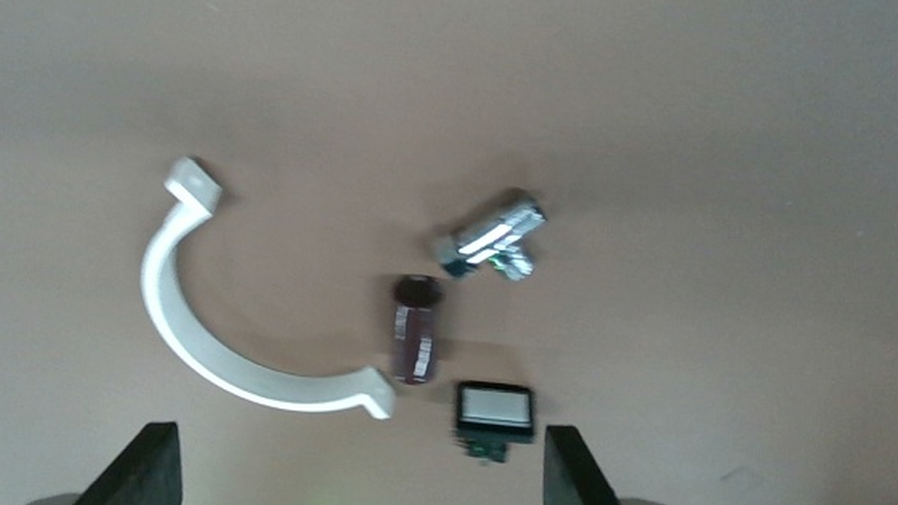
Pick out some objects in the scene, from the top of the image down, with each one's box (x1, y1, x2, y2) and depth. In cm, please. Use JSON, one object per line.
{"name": "white curved plastic handle", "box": [141, 159, 394, 418], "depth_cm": 32.9}
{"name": "silver metal object", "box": [433, 191, 547, 281], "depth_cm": 31.6}
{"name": "dark cylindrical capacitor", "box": [393, 276, 443, 385], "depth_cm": 34.5}

